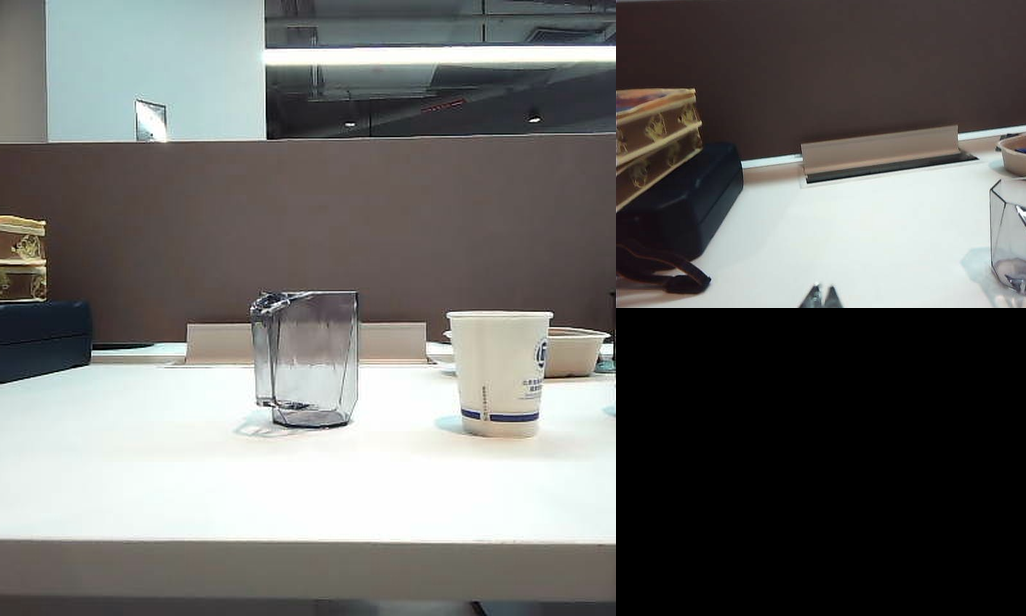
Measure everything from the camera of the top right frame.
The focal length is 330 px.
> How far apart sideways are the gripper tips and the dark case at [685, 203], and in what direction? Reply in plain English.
204 millimeters left to line up with the dark case at [685, 203].
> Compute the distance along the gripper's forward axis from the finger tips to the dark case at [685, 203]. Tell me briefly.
273 millimeters from the fingertips.
